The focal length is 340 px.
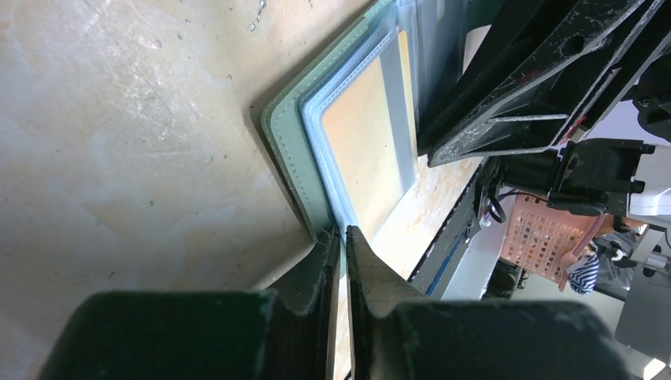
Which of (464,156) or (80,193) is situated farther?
(464,156)

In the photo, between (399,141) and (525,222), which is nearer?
(399,141)

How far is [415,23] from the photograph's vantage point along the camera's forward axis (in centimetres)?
14.4

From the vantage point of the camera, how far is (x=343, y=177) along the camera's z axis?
0.13 metres

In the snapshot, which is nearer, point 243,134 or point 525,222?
point 243,134

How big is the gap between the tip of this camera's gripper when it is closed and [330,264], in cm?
4.8

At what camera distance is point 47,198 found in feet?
0.21

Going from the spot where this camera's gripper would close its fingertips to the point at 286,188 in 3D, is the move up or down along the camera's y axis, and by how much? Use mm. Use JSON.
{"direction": "up", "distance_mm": 20}

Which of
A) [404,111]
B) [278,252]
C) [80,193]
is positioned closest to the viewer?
[80,193]

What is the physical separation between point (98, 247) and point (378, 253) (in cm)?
16.3

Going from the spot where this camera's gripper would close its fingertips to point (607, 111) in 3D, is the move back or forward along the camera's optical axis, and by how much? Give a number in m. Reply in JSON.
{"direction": "forward", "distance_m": 0.033}

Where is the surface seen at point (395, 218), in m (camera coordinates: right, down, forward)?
(0.034, 0.018, 0.218)

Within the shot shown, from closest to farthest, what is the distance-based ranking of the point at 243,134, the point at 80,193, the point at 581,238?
the point at 80,193 → the point at 243,134 → the point at 581,238

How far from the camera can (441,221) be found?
1.064 ft

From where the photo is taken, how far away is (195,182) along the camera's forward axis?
8.9 centimetres

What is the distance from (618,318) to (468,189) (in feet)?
3.05

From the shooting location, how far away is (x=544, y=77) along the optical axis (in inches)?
6.03

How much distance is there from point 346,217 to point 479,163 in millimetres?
283

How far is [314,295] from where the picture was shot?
0.247 ft

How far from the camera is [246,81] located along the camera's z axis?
0.306 ft

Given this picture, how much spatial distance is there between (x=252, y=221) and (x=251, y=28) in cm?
5.8

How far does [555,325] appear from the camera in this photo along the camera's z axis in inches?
1.25

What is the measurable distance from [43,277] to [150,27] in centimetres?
5.5

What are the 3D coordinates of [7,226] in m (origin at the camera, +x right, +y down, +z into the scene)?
(-0.060, 0.007, 0.061)

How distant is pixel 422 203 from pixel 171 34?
210 millimetres

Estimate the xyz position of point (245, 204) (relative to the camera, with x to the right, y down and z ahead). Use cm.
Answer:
(-3.0, 0.5, 10.7)

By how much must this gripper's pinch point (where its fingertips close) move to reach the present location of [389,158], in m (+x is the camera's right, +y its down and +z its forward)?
(0.022, -0.034, 0.007)
